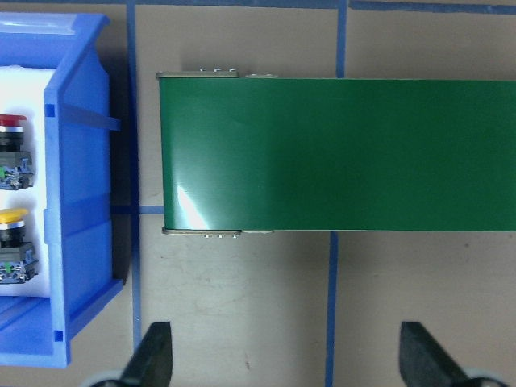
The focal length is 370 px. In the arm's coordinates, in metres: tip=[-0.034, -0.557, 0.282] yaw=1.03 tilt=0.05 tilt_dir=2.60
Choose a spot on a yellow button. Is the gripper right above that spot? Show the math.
Yellow button: at (10, 215)
Where the gripper would land: (272, 228)
Offset right in the picture ~ -0.280 m
Offset up in the picture ~ 0.028 m
Picture right, in the arm's axes = (cos(yaw), sin(yaw)) = (cos(1.03), sin(1.03)) = (0.515, 0.857)
Picture up, in the arm's axes = (-sin(yaw), cos(yaw)) = (-0.857, 0.515)
Move = offset right * picture right + offset up * picture up = -0.280 * (0.515, 0.857) + 0.028 * (-0.857, 0.515) = (-0.168, -0.226) m
Goal = tip + move = (-0.034, -0.557) + (-0.168, -0.226) = (-0.202, -0.783) m
Length of the move = sqrt((-0.168)**2 + (-0.226)**2) = 0.282 m
Lined up (within 0.02 m)? 0.282 >= 0.02, so no
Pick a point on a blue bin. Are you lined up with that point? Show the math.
Blue bin: at (38, 326)
Where the gripper would land: (272, 228)
Offset right in the picture ~ -0.236 m
Offset up in the picture ~ -0.080 m
Picture right, in the arm's axes = (cos(yaw), sin(yaw)) = (cos(1.03), sin(1.03)) = (0.515, 0.857)
Picture up, in the arm's axes = (-sin(yaw), cos(yaw)) = (-0.857, 0.515)
Move = offset right * picture right + offset up * picture up = -0.236 * (0.515, 0.857) + (-0.080) * (-0.857, 0.515) = (-0.053, -0.243) m
Goal = tip + move = (-0.034, -0.557) + (-0.053, -0.243) = (-0.087, -0.800) m
Length of the move = sqrt((-0.053)**2 + (-0.243)**2) = 0.249 m
Lined up (within 0.02 m)? 0.249 >= 0.02, so no
